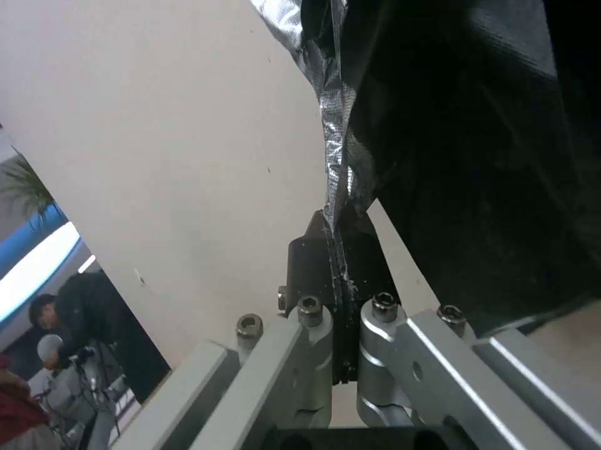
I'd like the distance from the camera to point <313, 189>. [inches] 18.5 in
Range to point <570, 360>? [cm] 37.1 cm
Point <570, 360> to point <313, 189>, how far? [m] 0.369 m
